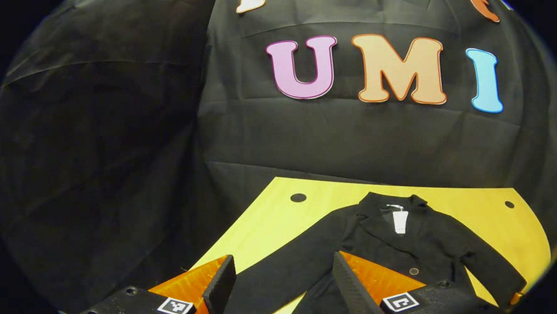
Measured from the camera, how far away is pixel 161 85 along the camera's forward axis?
645mm

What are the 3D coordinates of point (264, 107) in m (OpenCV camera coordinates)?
(-0.060, -0.242, 0.840)

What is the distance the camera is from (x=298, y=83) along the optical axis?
2.477ft

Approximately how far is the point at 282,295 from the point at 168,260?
1.838ft

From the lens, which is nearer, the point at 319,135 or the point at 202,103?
the point at 319,135

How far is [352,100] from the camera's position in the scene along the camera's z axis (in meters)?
0.685

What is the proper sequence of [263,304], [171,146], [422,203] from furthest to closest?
[171,146] > [422,203] > [263,304]

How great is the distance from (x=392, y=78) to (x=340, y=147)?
0.372 metres

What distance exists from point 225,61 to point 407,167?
38.19 inches

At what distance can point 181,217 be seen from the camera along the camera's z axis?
0.745 metres

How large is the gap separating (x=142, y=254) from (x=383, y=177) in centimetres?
95.9

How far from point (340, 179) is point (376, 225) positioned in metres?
0.376

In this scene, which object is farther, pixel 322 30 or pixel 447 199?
pixel 322 30

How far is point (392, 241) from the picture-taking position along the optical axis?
14.41 inches

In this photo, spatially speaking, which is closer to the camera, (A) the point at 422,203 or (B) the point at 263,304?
(B) the point at 263,304

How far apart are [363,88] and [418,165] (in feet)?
1.284

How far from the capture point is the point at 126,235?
0.458 meters

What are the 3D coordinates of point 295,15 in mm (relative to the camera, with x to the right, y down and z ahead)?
(69, -685, 644)

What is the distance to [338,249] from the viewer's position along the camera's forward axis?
0.373 meters

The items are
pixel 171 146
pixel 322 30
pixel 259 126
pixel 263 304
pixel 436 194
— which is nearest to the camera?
pixel 263 304

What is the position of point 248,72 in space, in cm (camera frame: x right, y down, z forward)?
(-13.8, -43.6, 82.5)

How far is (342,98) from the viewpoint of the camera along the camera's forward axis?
2.297ft

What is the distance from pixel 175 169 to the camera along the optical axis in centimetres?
74.9
